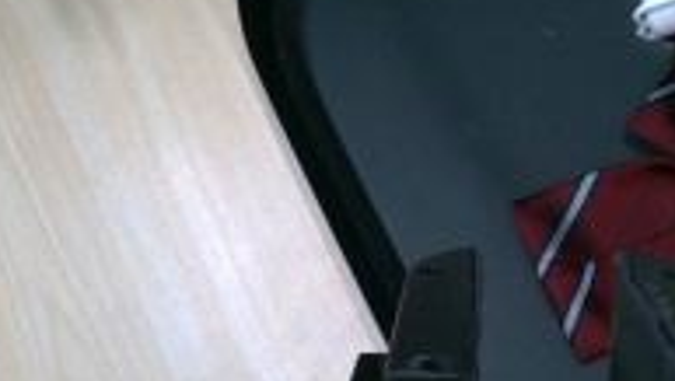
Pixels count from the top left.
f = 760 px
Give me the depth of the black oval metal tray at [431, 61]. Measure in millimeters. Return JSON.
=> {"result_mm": 304}
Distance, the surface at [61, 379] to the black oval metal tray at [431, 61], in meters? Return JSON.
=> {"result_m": 0.198}
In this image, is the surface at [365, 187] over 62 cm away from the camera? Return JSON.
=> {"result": false}
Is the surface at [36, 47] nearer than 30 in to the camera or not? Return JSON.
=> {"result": true}
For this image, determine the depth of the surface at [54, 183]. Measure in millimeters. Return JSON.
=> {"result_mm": 353}
